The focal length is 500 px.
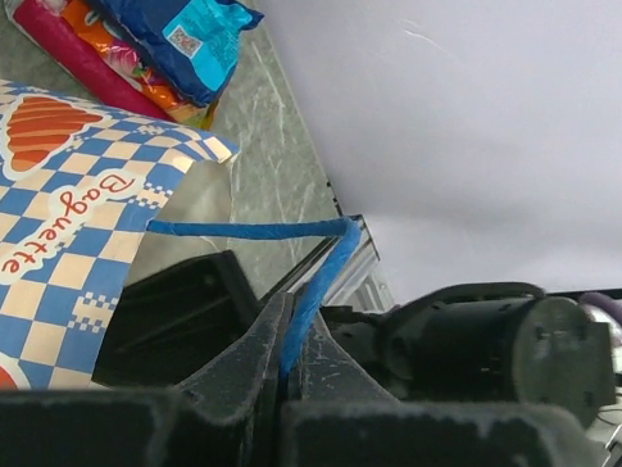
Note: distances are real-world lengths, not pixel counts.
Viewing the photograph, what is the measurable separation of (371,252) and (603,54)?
459mm

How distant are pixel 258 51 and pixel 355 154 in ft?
0.735

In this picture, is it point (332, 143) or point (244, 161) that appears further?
point (332, 143)

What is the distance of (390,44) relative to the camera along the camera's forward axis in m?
0.717

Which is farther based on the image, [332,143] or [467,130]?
[332,143]

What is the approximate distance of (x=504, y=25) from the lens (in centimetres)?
63.1

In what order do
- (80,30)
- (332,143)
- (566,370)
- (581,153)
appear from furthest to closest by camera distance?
(332,143) → (581,153) → (80,30) → (566,370)

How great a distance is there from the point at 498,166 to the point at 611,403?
56.4cm

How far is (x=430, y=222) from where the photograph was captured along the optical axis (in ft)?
2.709

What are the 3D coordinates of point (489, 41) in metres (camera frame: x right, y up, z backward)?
(0.231, 0.248, -0.650)

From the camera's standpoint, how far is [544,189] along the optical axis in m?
0.707

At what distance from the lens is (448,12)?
25.90 inches

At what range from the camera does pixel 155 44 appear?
47.2 centimetres

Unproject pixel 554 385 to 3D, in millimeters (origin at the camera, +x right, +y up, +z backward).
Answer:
(94, -59, -191)

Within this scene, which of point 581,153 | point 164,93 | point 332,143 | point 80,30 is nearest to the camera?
point 80,30

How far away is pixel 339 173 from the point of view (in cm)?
86.9

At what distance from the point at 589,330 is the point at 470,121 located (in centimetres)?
55.5

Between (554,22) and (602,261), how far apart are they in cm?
34.0

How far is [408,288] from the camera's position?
91.1 centimetres

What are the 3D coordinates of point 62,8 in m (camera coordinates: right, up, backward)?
(-0.223, 0.201, -0.452)

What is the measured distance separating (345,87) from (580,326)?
0.641 meters

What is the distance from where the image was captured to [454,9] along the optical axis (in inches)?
25.66
